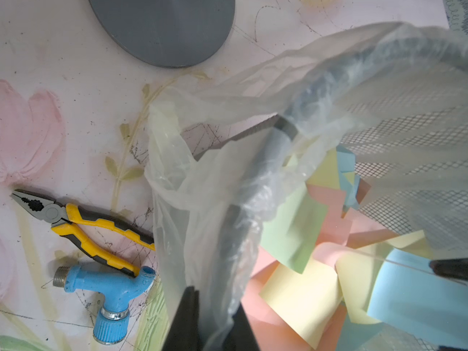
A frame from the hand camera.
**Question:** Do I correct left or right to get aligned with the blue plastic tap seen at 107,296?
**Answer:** left

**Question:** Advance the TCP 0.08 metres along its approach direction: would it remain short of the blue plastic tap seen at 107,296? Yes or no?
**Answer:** Yes

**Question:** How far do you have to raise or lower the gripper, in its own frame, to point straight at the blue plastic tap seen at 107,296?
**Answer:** Down: 0.174 metres

